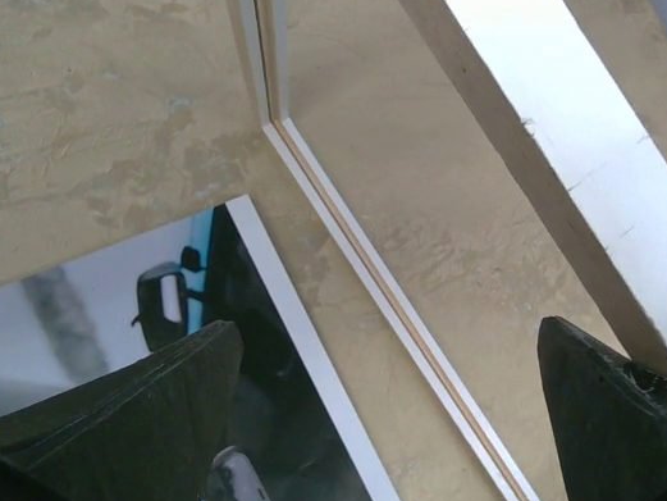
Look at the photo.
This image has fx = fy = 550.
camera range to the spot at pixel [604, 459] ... 3.7 inches
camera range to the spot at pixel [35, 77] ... 15.5 inches
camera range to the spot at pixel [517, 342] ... 17.4 inches
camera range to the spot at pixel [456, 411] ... 16.4 inches
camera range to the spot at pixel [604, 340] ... 18.4 inches
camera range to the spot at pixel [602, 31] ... 21.8 inches
